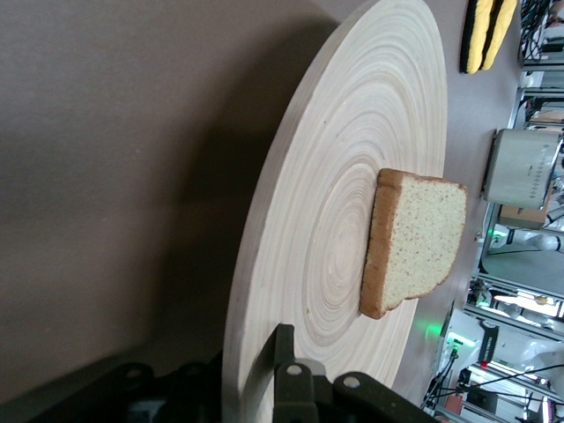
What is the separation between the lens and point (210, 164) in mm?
138

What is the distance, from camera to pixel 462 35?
1.479ft

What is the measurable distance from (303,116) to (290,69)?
7.3cm

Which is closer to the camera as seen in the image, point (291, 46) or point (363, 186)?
point (291, 46)

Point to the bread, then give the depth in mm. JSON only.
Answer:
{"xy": [415, 242], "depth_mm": 260}

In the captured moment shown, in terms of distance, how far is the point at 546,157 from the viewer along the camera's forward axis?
3.370 feet

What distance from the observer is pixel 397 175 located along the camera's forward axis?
0.230 m

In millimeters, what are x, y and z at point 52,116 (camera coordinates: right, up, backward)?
(-61, 26, -89)

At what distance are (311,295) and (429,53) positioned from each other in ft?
0.528

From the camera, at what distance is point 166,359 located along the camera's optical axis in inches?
5.54

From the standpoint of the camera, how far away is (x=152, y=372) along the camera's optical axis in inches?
4.47

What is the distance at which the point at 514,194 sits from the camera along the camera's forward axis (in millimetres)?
1104

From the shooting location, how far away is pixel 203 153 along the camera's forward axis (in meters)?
0.134

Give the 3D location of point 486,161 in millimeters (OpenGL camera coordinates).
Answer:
(654, 175, -1101)

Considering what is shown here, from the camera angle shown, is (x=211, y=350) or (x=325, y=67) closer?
(x=325, y=67)

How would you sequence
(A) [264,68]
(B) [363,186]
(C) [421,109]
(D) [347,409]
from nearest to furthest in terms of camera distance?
(D) [347,409]
(A) [264,68]
(B) [363,186]
(C) [421,109]

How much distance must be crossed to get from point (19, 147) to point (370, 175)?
18.4 cm

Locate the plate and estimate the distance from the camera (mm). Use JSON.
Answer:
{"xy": [353, 132], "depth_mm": 184}

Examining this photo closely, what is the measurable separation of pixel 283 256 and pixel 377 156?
113 mm
